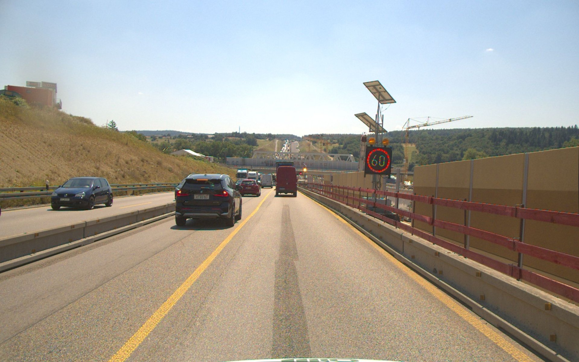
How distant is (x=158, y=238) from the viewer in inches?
475

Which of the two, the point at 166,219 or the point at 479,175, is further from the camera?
the point at 479,175

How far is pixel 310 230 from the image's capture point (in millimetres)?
14600

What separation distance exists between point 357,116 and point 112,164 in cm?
3861

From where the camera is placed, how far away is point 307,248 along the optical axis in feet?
35.7

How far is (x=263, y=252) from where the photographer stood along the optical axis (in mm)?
10070

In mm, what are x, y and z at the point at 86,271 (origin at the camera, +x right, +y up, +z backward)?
(-3335, -1424, -7826)

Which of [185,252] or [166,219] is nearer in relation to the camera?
[185,252]

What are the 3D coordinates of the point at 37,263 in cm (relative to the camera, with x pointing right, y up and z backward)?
(-454, -143, -859)

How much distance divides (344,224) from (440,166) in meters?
12.2

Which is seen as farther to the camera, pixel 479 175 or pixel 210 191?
pixel 479 175

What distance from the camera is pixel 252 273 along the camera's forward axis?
7.83 metres

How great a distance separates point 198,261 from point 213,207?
5.47m

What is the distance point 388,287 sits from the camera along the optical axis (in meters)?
6.93

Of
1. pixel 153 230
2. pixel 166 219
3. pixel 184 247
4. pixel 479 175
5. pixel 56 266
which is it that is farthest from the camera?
pixel 479 175

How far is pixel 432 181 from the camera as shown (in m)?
28.1

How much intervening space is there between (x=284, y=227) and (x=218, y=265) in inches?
286

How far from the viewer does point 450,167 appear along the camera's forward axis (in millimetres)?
25154

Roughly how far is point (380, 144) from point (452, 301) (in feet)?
65.0

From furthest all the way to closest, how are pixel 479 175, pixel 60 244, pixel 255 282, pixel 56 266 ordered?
pixel 479 175 > pixel 60 244 > pixel 56 266 > pixel 255 282

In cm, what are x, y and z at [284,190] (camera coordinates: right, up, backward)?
(-87, -105, -4339)

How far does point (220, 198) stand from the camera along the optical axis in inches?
571

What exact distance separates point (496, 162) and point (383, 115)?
23.9 ft
